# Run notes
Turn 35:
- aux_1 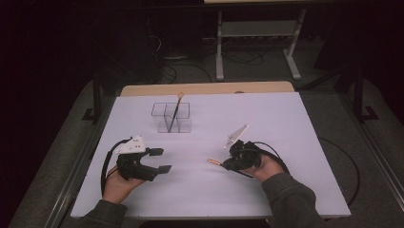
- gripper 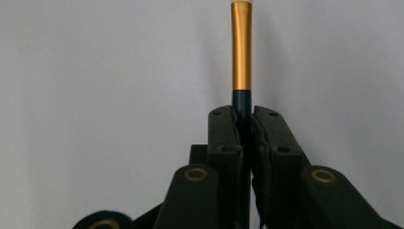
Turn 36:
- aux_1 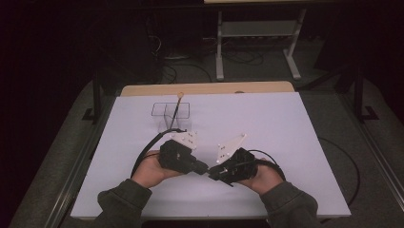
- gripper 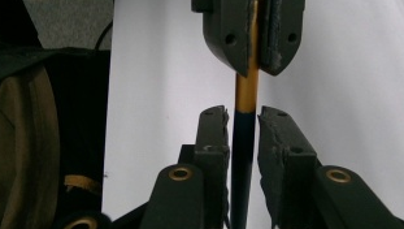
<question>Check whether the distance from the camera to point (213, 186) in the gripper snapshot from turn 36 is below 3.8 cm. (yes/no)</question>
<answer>No.</answer>
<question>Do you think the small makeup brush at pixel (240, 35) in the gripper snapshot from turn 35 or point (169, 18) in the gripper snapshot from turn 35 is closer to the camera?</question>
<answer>That would be the small makeup brush at pixel (240, 35) in the gripper snapshot from turn 35.</answer>
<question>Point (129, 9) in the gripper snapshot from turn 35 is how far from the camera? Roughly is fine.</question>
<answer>That's 16 cm.</answer>
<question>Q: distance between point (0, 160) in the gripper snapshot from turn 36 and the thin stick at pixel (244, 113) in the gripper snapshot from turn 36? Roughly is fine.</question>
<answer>Just about 27 cm.</answer>
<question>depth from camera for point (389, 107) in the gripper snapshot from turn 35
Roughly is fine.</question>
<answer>Roughly 13 cm from the viewpoint.</answer>
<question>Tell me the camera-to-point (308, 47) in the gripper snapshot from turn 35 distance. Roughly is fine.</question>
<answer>Depth: 14 cm.</answer>
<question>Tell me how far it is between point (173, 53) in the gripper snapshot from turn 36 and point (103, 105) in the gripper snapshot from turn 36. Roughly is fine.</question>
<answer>About 15 cm apart.</answer>
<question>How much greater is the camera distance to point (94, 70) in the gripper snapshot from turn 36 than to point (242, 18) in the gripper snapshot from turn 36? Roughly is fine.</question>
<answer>29 cm farther.</answer>
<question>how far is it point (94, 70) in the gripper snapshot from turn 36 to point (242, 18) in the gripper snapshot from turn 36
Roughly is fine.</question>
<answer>About 33 cm apart.</answer>
